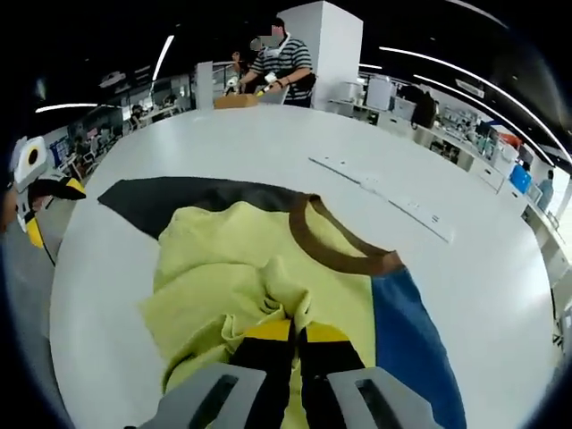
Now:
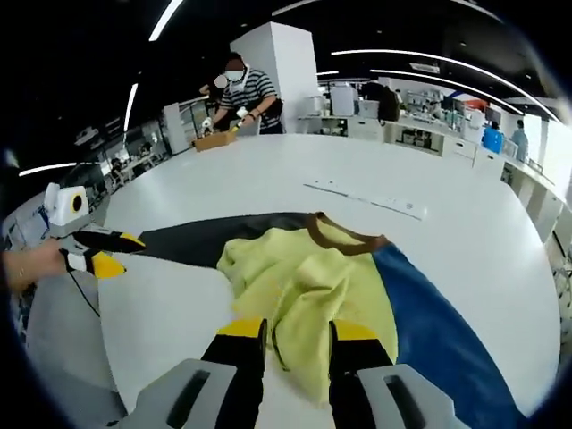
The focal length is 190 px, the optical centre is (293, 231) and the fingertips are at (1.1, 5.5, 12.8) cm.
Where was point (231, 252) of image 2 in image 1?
[176, 224]
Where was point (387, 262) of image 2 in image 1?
[390, 296]
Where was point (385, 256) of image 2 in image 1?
[390, 285]
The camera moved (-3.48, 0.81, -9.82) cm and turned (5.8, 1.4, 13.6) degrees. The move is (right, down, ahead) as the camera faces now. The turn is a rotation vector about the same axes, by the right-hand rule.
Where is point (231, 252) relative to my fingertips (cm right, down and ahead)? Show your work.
Same point in image 1: (176, 224)
Lens distortion: too large to triangulate
Depth ~ 26.9 cm
Right of the camera ~ -9.1 cm
Down from the camera ~ 3.1 cm
From the fingertips = (right, down, depth) - fingertips = (-9.1, 3.1, 26.9) - (1.1, 5.5, 12.8) = (-10.2, -2.4, 14.1) cm
If I closed now, would that point be between the fingertips? no
